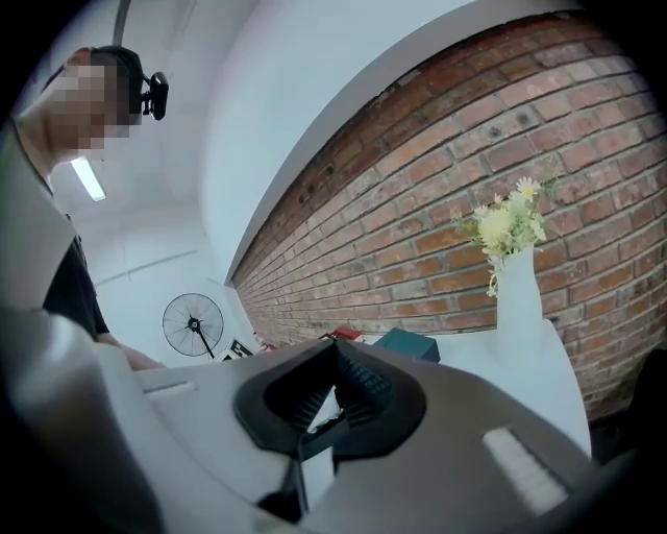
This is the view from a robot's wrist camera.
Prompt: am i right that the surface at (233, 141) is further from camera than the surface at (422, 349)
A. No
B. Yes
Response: B

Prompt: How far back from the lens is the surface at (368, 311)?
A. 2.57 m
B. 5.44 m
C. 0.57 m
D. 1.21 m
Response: C

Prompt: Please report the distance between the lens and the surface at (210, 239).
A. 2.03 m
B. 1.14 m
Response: A

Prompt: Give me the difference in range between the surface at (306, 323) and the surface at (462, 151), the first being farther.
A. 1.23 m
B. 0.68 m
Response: B

